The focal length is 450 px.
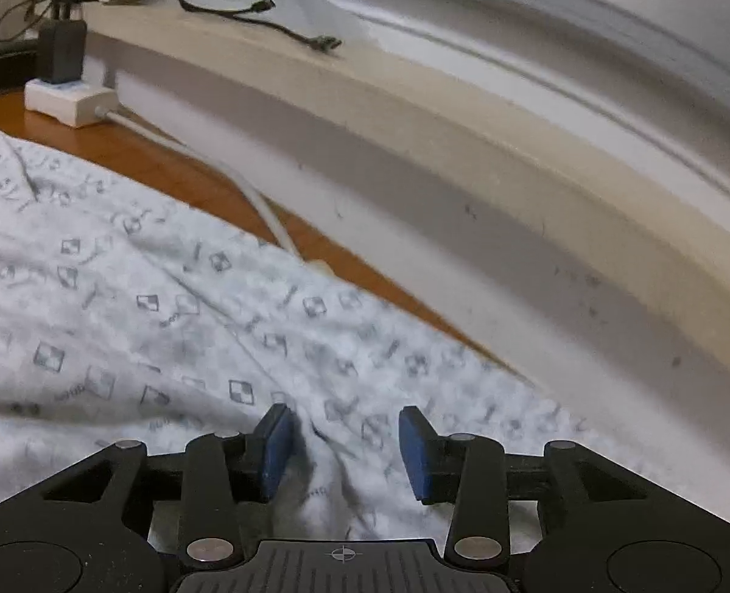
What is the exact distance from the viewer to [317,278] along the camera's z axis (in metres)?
0.221

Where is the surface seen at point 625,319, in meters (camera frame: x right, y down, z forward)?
(0.122, 0.010, 0.187)

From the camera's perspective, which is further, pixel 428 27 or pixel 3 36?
pixel 3 36

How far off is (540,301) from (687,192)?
12.8 centimetres

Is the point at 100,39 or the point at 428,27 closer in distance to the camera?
the point at 428,27

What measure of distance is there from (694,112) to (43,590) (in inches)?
12.51

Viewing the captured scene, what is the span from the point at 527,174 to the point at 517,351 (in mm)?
103

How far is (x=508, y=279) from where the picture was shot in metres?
0.220

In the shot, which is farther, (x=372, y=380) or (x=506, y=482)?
(x=372, y=380)

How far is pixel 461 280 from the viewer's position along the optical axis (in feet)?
0.776

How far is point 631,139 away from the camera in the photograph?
23.1 centimetres

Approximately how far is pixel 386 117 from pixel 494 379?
0.127m

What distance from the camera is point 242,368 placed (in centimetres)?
14.9

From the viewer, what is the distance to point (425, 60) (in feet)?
0.961

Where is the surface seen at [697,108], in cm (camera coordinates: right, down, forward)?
(19.2, -10.8, 19.2)

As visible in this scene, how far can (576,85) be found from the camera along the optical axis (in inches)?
9.46

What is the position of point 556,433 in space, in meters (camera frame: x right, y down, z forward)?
(0.086, 0.061, 0.184)

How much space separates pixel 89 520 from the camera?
0.175 feet

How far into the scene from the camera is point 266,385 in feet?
0.479

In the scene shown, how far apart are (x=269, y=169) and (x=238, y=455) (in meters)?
0.239

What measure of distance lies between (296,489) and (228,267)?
0.126 metres

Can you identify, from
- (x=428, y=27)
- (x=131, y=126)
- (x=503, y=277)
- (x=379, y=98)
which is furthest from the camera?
(x=131, y=126)

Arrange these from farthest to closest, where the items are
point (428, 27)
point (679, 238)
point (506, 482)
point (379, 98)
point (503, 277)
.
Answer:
point (428, 27) → point (503, 277) → point (379, 98) → point (679, 238) → point (506, 482)
